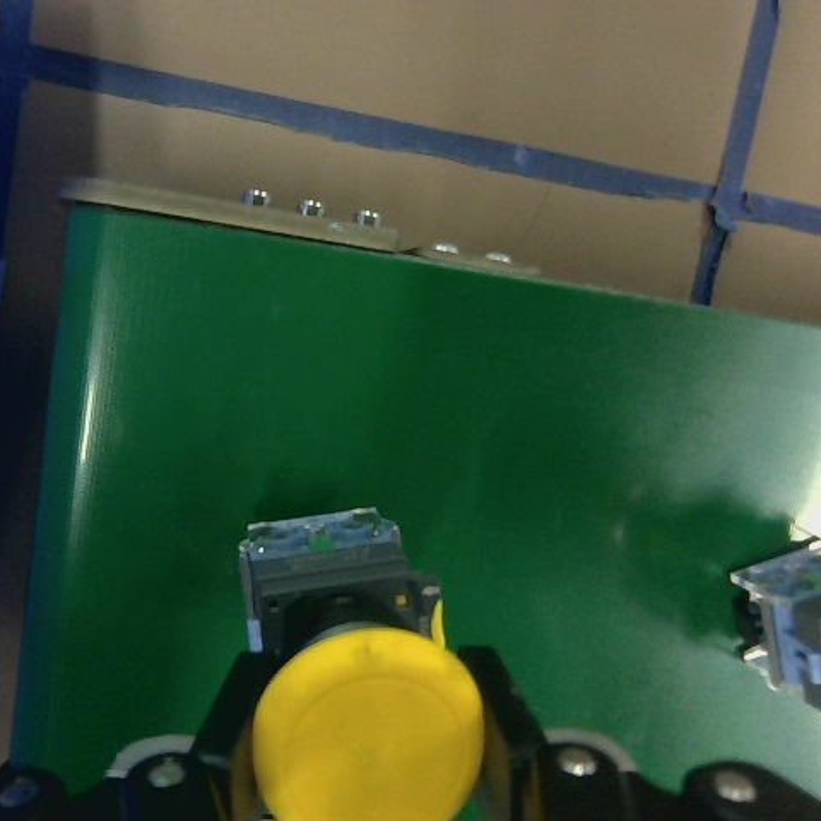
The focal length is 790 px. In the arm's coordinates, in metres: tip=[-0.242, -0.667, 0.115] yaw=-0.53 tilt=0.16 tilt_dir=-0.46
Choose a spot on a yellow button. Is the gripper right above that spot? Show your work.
Yellow button: at (366, 719)
Going straight down, the gripper lands at: (360, 698)
Error right in the image ≈ -0.007 m
Error up in the image ≈ 0.014 m (measured parallel to the ground, though from here the point appears below the landing spot)
Image right, in the arm's axes = (cos(yaw), sin(yaw)) = (cos(-0.53), sin(-0.53)) = (0.863, -0.506)
Image up, in the arm's axes = (-sin(yaw), cos(yaw)) = (0.506, 0.863)
Move = error right × image right + error up × image up = -0.007 × (0.863, -0.506) + 0.014 × (0.506, 0.863) = (0.001, 0.016) m
Target = tip + move = (-0.242, -0.667) + (0.001, 0.016) = (-0.241, -0.651) m
Distance to move = √(0.001² + 0.016²) = 0.016 m
Lined up (within 0.02 m)? 0.016 < 0.02, so yes
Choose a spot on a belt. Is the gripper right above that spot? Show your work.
Belt: at (466, 445)
Going straight down, the gripper lands at: (360, 698)
Error right in the image ≈ 0.038 m
Error up in the image ≈ 0.043 m
Image right, in the arm's axes = (cos(yaw), sin(yaw)) = (cos(-0.53), sin(-0.53)) = (0.863, -0.506)
Image up, in the arm's axes = (-sin(yaw), cos(yaw)) = (0.506, 0.863)
Move = error right × image right + error up × image up = 0.038 × (0.863, -0.506) + 0.043 × (0.506, 0.863) = (0.055, 0.018) m
Target = tip + move = (-0.242, -0.667) + (0.055, 0.018) = (-0.187, -0.649) m
Distance to move = √(0.055² + 0.018²) = 0.058 m
Lined up (within 0.02 m)? 0.058 ≥ 0.02, so no
